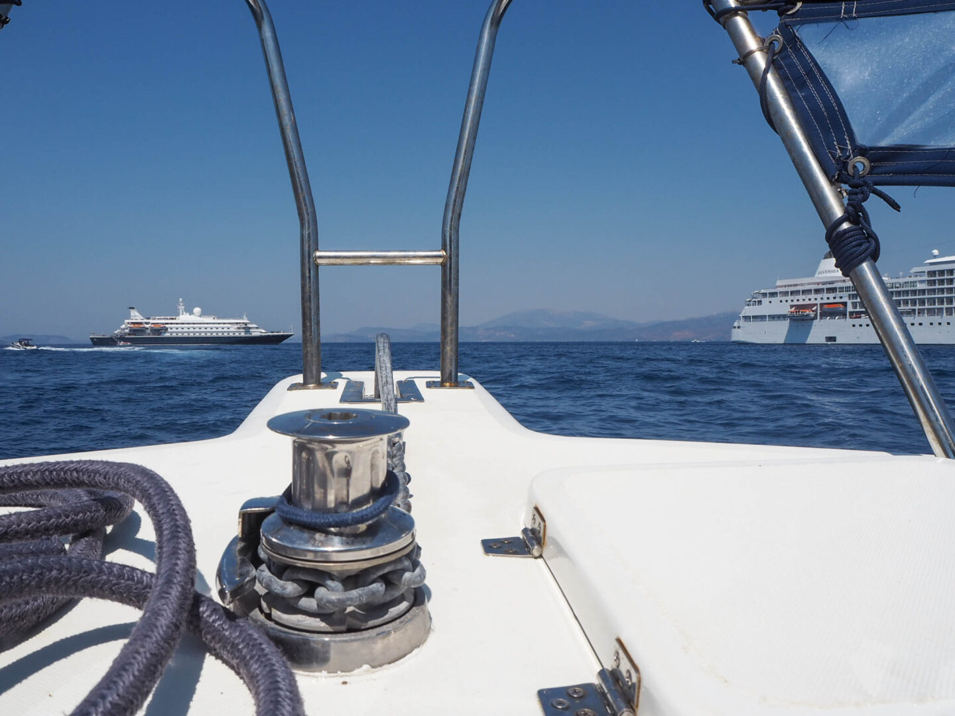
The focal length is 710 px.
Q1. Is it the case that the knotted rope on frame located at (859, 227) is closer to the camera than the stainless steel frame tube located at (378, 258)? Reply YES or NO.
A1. YES

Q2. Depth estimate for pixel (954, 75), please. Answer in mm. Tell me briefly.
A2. Roughly 1186 millimetres.

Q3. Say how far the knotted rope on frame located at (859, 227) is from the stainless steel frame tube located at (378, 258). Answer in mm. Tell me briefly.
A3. Around 1051 millimetres, point to point.

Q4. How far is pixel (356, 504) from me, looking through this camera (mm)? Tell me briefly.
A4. About 665 millimetres from the camera.

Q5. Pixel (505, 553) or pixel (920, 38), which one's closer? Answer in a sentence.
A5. It looks like pixel (505, 553) is nearer.

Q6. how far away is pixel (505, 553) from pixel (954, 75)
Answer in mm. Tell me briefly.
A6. Around 1090 millimetres, point to point.

